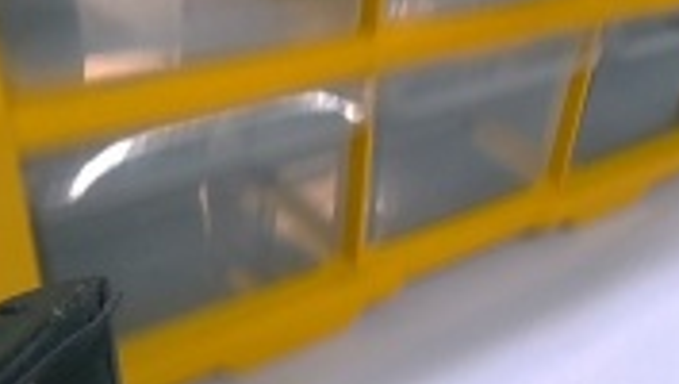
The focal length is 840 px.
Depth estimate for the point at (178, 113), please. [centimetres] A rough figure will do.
~24 centimetres
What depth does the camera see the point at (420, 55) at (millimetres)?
~292 millimetres
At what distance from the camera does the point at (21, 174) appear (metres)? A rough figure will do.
~0.22 metres
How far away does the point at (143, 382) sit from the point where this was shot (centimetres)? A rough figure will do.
~28 centimetres
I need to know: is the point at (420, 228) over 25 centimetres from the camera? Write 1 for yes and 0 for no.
1
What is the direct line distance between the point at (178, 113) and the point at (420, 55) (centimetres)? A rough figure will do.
~9 centimetres
